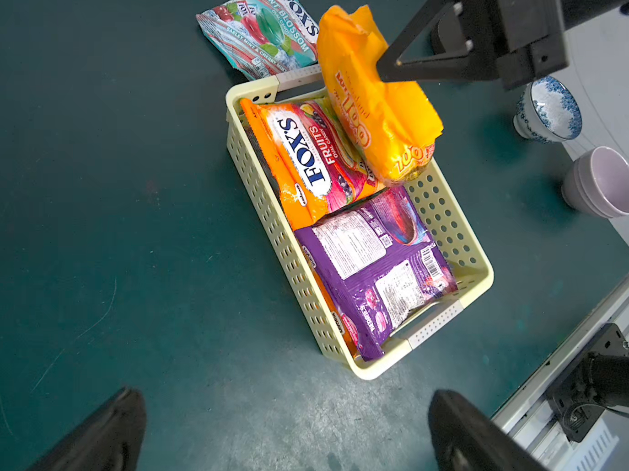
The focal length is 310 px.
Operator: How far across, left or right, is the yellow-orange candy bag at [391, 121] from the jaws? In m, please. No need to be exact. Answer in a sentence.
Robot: The left/right gap between the gripper fingers and the yellow-orange candy bag at [391, 121] measures 0.08 m right.
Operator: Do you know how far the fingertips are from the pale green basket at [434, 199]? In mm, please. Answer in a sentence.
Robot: The separation between the fingertips and the pale green basket at [434, 199] measures 343 mm.
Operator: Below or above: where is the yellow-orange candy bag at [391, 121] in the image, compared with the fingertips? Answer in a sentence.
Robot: In the image, the yellow-orange candy bag at [391, 121] is above the fingertips.
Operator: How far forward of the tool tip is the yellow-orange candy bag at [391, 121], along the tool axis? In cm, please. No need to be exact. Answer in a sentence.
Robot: Depth-wise, along the approach, the yellow-orange candy bag at [391, 121] lies in front of the fingers by 20 cm.
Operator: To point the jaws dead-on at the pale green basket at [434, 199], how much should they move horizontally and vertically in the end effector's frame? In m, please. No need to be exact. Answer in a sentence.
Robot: Aligning the claw with the pale green basket at [434, 199] in the tool frame takes 0.18 m right and 0.05 m down.
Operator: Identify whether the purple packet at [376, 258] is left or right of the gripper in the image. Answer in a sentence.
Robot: Relative to the gripper, the purple packet at [376, 258] is on the right.
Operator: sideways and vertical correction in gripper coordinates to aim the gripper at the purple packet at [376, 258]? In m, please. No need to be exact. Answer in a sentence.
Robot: The sideways and vertical offset from the gripper's axis to the purple packet at [376, 258] is 0.09 m right and 0.08 m down.
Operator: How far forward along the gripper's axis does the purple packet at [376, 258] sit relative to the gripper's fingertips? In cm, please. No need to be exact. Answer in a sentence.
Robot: Ignoring sideways offset, the purple packet at [376, 258] is ahead of the fingertips along the approach axis by 21 cm.
